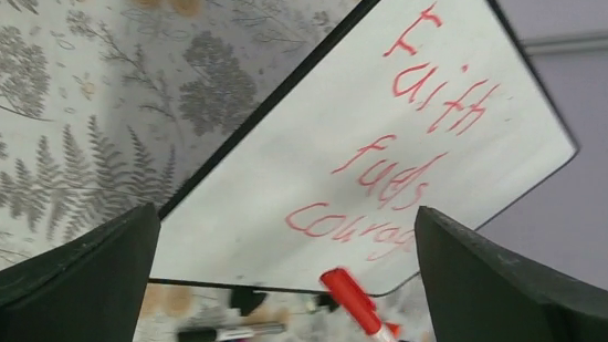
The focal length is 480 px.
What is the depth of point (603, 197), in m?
0.795
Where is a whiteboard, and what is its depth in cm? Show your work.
Pixel: (407, 122)
Opposite edges: (184, 281), (514, 39)
Apparent size = sqrt((514 - 184)^2 + (281 - 39)^2) = 409 px
Real size ≈ 29.3 cm
Distance = focal length * real size / apparent size = 480 * 29.3 / 409 = 34.4 cm
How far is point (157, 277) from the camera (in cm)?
34.6
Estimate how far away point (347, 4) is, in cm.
58.4
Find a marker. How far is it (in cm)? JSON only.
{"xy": [338, 282], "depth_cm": 23.9}
